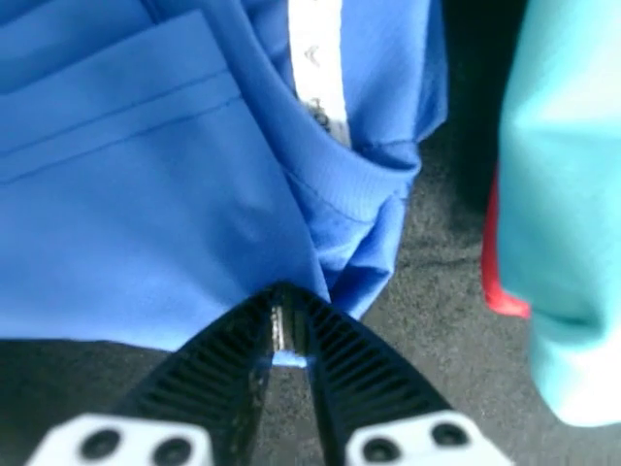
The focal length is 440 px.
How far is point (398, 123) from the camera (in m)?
0.100
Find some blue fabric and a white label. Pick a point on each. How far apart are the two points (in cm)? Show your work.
Blue fabric: at (171, 182), depth ≈ 12.0 cm
White label: at (313, 18), depth ≈ 9.6 cm
Offset across the image ≈ 5.1 cm
Depth offset = 12.0 - 9.6 = 2.4 cm
Straight-line distance = √(offset across the image² + depth offset²) = √(5.1² + 2.4²) = 5.6 cm
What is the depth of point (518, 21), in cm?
10.2
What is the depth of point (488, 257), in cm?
11.9
